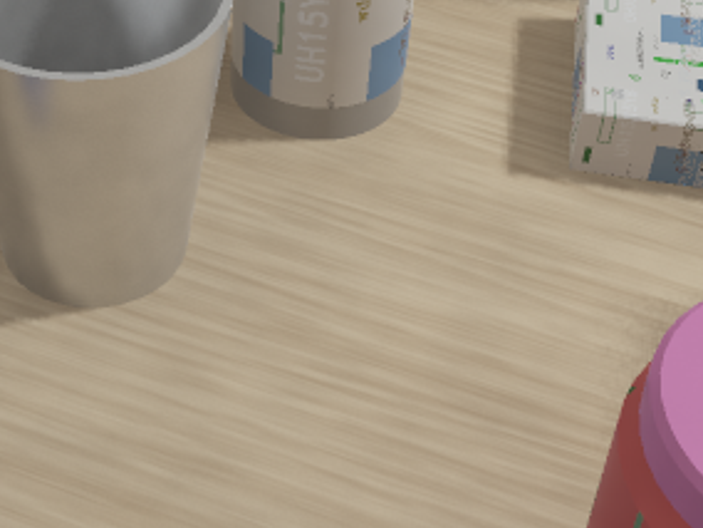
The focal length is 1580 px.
### Need depth of the spot at column 612, row 130 from the camera. Use m. Leave out the unit.
0.543

### How far away from the viewer does the box at column 679, row 80 sit? Use m. Leave out the unit.
0.555

### Say the depth of the spot at column 298, row 48. Use m. Leave out the unit.
0.532

### If I'm looking through this camera, how far away is the spot at column 615, row 21? Use m. Leave out the unit.
0.577

